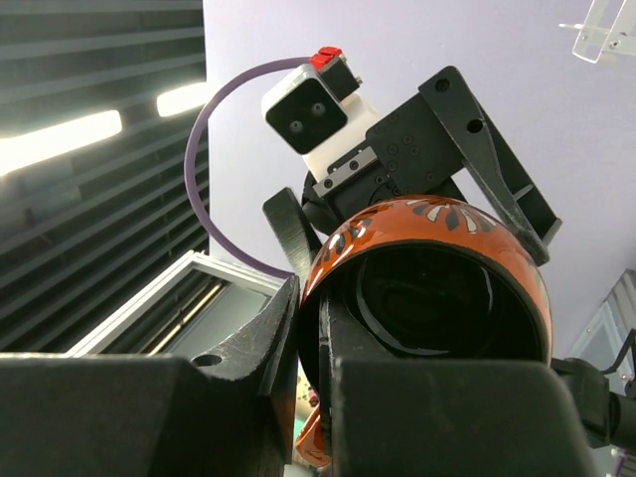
Please report the distance between the lens and the spot at pixel x=182, y=240. Round it. Spell it out.

ten feet

Please report the distance between the lens and the spot at pixel x=51, y=324. Round it. Spell it out.

eight feet

Please report the distance between the lens and the spot at pixel x=140, y=342. Round it. Spell it out.

nine feet

Please report the distance between the lens and the spot at pixel x=591, y=142. Round it. Spell it out.

two feet

Please report the distance between the lens and the spot at pixel x=140, y=206. Round it. Spell it out.

nine feet

Between the cup at x=437, y=238 and the spot at pixel x=591, y=142, how far is it? Round it. Spell it out.

two feet

Which is nearer to the camera, would you say: the spot at pixel x=547, y=461 or the cup at x=437, y=238?

the spot at pixel x=547, y=461

Quick sanity check: the spot at pixel x=280, y=238 more than 1 foot out from the camera?

no

